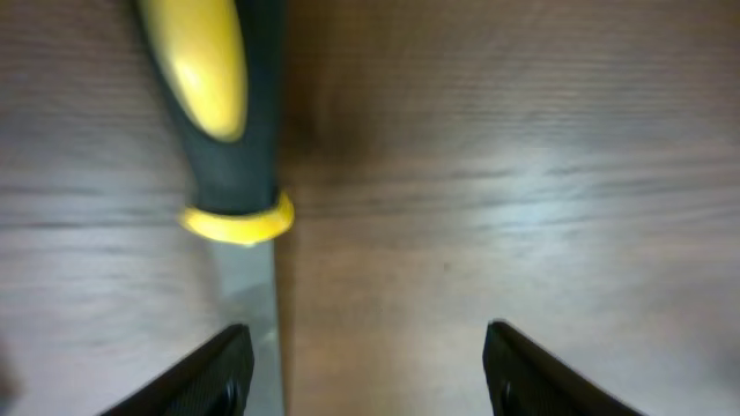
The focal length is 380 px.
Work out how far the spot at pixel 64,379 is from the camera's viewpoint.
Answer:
141 mm.
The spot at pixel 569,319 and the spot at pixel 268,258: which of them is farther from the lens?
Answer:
The spot at pixel 569,319.
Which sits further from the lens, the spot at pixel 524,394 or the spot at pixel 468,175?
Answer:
The spot at pixel 468,175.
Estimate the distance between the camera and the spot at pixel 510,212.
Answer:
118 mm.
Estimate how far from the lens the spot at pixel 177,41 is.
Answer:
60 mm.
